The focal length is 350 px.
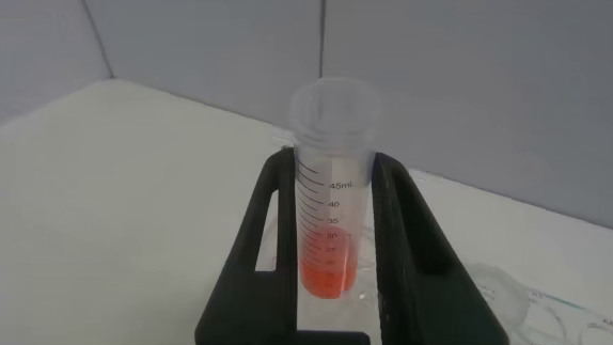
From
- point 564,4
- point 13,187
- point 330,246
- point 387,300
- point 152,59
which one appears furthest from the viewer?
point 152,59

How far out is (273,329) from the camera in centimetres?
6.7

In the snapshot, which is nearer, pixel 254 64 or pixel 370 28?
pixel 370 28

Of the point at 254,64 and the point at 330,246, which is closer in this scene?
the point at 330,246

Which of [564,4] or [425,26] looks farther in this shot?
[425,26]

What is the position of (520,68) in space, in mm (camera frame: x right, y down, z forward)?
(191, -92, 309)

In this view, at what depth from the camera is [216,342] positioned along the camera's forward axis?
0.213 feet

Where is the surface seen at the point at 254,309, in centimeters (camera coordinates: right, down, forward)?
(-1.1, 2.8, 7.1)

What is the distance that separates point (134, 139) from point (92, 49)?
204 millimetres

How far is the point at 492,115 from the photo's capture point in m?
0.342

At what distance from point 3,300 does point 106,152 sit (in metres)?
0.195

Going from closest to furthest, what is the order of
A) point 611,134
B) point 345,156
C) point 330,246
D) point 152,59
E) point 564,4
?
1. point 345,156
2. point 330,246
3. point 564,4
4. point 611,134
5. point 152,59

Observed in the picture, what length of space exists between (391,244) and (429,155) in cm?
33.2

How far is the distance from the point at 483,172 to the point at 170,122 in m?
0.395

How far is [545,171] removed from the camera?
34.8 centimetres

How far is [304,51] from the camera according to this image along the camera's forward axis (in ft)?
1.310

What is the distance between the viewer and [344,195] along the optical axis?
0.125 metres

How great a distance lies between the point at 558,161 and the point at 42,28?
2.110 ft

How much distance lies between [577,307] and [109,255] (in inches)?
15.69

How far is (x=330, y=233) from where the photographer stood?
136 millimetres

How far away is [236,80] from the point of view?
0.464 meters

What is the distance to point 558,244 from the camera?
1.086 feet

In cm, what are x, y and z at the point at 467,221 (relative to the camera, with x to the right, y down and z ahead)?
(16.3, 5.0, 35.0)
